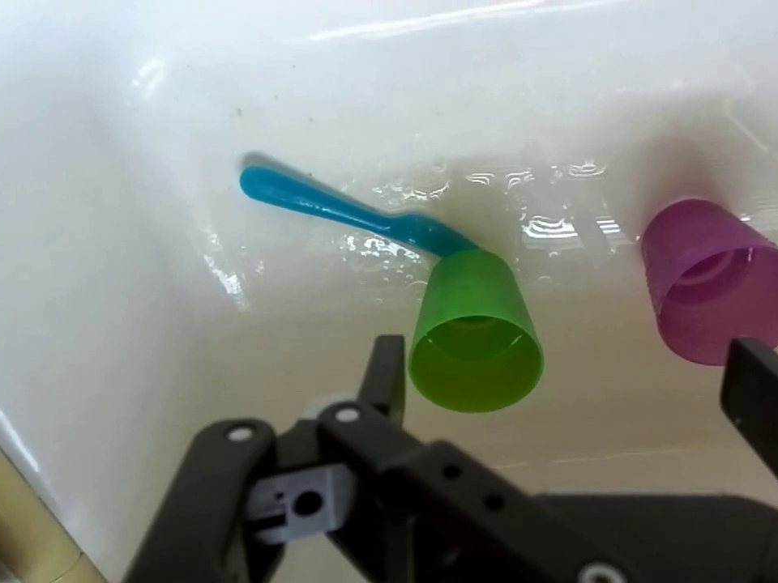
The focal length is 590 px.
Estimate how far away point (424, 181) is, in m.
0.364
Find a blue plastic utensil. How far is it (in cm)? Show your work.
Position in the image: (273, 187)
Endpoints: (241, 174), (476, 246)
Apparent size = √((476 - 241)² + (246 - 174)²) = 246 px
True size ≈ 15.1 cm
Depth = focal length · true size / apparent size = 590 · 15.1 / 246 = 36.2 cm
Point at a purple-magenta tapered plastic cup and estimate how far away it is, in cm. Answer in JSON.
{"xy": [727, 284], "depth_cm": 36.6}
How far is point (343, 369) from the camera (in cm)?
44.7
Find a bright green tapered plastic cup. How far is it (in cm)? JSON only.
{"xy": [475, 357], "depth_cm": 37.7}
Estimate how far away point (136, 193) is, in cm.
35.7
